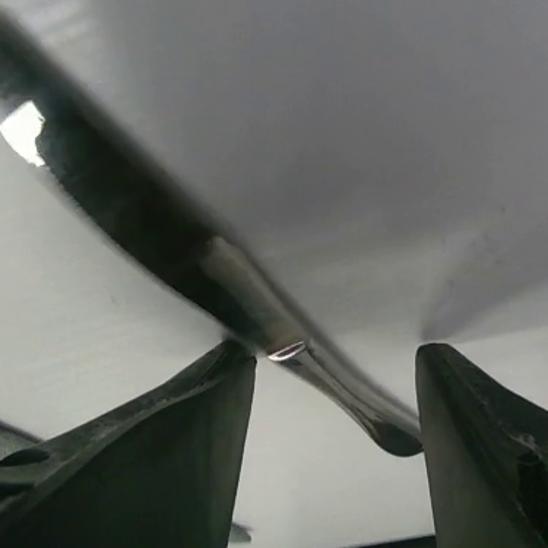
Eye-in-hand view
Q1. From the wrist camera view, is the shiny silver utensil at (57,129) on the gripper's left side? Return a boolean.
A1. true

